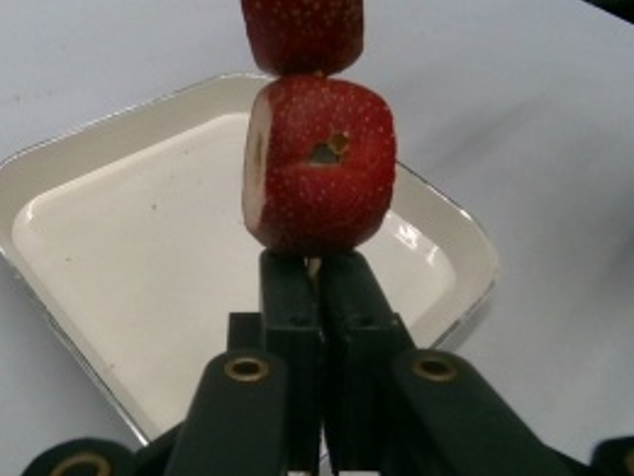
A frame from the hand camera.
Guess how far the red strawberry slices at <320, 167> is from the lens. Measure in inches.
3.2
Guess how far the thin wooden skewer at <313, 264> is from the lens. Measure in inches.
3.7
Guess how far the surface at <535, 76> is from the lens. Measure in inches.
13.9
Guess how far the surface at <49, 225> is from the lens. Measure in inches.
7.3
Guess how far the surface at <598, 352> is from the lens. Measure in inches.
8.4
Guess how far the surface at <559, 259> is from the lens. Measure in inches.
9.6
